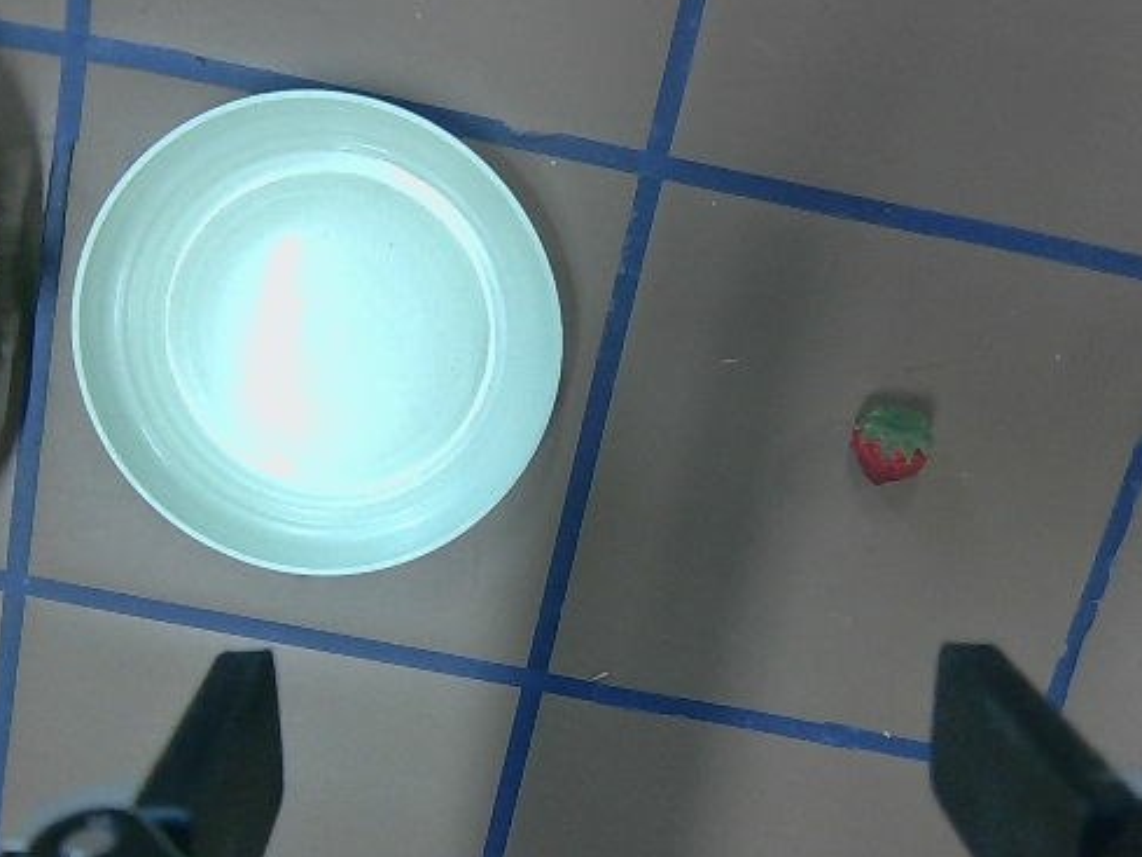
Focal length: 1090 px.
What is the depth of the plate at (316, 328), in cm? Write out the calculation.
True span ≈ 19.6 cm
Edge pixels: (73, 332), (561, 332)
Apparent span = 561 − 73 = 488 px
Depth = focal length × true span / apparent span = 1090 × 19.6 / 488 = 43.8 cm
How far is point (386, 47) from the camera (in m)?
0.438
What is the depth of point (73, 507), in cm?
48.0
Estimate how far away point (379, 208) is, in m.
0.445
